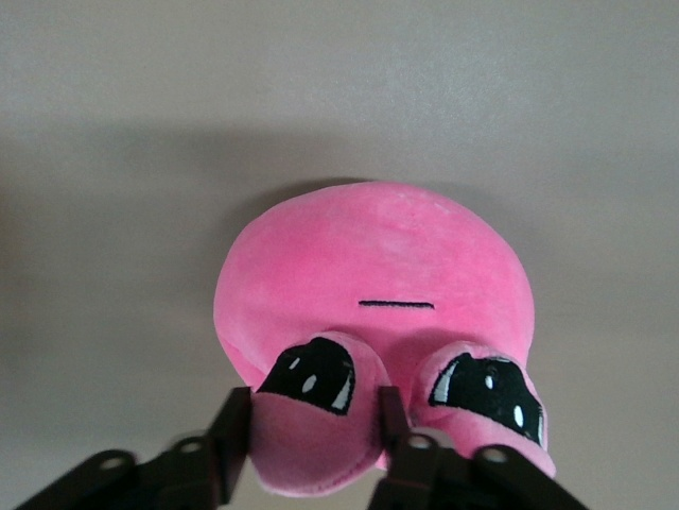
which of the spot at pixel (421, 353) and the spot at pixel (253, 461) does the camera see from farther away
the spot at pixel (421, 353)
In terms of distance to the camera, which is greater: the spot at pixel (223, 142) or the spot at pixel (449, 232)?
the spot at pixel (223, 142)
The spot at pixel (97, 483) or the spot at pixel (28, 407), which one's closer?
the spot at pixel (97, 483)
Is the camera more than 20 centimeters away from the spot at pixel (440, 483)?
no
